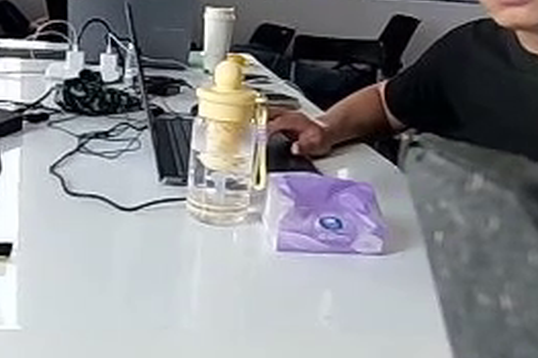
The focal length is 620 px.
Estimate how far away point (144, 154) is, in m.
0.946
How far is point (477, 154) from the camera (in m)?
0.083
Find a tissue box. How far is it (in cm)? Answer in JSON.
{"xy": [318, 215], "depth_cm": 66.3}
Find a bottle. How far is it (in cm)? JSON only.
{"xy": [226, 164], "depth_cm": 70.3}
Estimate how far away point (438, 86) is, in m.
0.989
